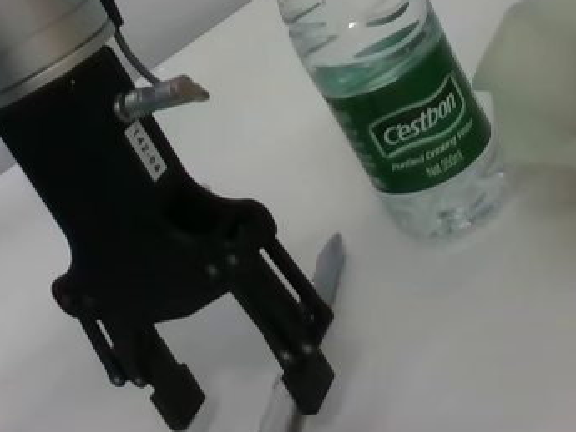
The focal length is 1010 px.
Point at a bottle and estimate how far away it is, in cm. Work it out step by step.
Position in the image: (386, 60)
Edge pixels: (309, 76), (431, 5)
Size in pixels = √((431 − 309)² + (76 − 5)²) = 141 px
Actual size ≈ 5.9 cm
Distance from the camera = focal length × actual size / size in pixels = 1010 × 5.9 / 141 = 42.3 cm
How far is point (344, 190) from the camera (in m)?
0.525
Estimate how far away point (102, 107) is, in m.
0.332
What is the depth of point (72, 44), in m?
0.323
